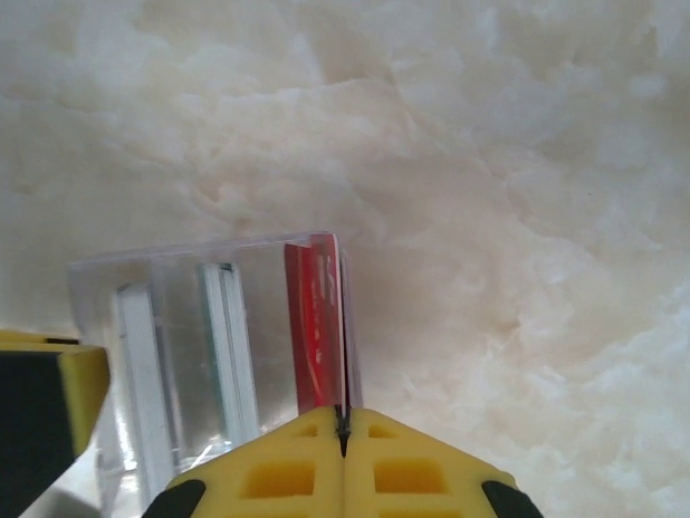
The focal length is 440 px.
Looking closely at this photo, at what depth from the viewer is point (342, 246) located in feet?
0.68

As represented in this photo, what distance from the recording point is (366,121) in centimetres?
20.4

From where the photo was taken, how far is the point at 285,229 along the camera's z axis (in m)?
0.21

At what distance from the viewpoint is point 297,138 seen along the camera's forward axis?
204mm

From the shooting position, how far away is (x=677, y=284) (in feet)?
0.69

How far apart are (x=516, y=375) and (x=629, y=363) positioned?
0.06 m

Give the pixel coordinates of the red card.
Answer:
[310,328]

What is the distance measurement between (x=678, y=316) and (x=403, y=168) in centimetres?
15.2

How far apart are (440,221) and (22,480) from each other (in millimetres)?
180

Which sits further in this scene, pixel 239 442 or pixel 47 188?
pixel 47 188

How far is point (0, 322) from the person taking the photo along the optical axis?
0.673ft

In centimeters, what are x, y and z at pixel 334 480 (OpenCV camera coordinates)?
(-0.2, 3.2, 6.3)

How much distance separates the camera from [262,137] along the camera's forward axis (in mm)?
204

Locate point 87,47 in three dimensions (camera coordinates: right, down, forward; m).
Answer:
(-0.118, -0.097, 0.200)

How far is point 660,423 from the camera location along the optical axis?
213 mm

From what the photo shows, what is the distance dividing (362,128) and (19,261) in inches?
6.80

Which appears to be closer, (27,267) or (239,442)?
(239,442)
